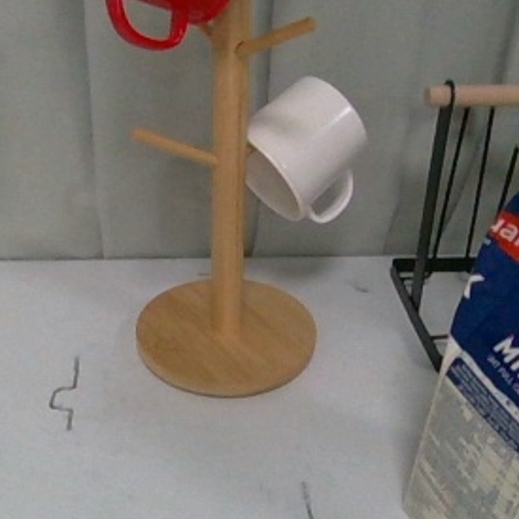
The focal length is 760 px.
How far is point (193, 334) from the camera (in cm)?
52.0
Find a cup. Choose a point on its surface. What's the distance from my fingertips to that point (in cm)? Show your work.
Where the fingertips would meet: pixel (270, 419), depth: about 10.2 cm
Cup: pixel (306, 136), depth: about 45.8 cm
Ahead = object depth - fingertip depth = 45.8 - 10.2 = 35.6 cm
Right of the fingertips: about 5.3 cm
Down from the fingertips: about -9.7 cm
Distance = sqrt(ahead^2 + right^2 + down^2) = sqrt(35.6^2 + 5.3^2 + (-9.7)^2) = 37.3 cm
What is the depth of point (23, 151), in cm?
55.1
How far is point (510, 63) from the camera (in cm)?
52.4
